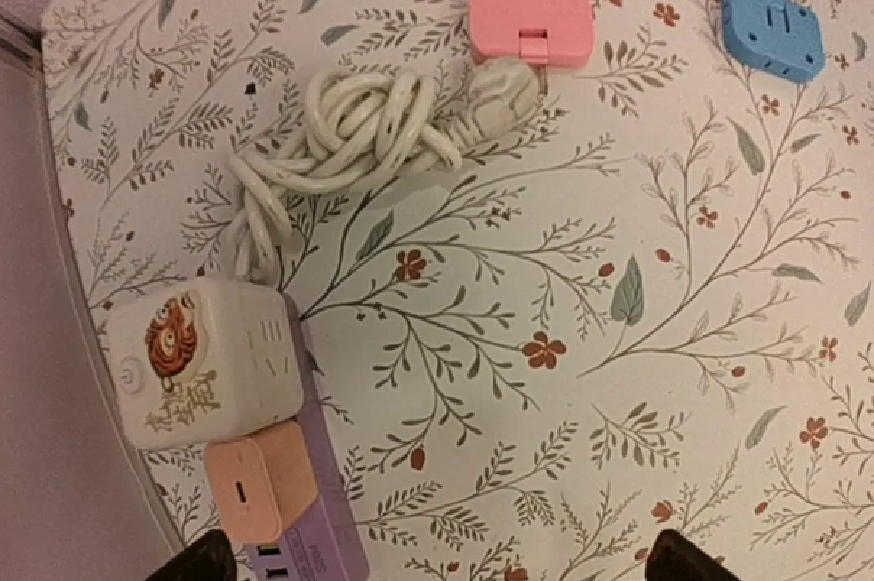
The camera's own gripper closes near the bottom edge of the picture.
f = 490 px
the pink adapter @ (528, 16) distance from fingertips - 9.7 inches.
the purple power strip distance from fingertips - 5.7 inches.
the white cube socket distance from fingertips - 4.1 inches.
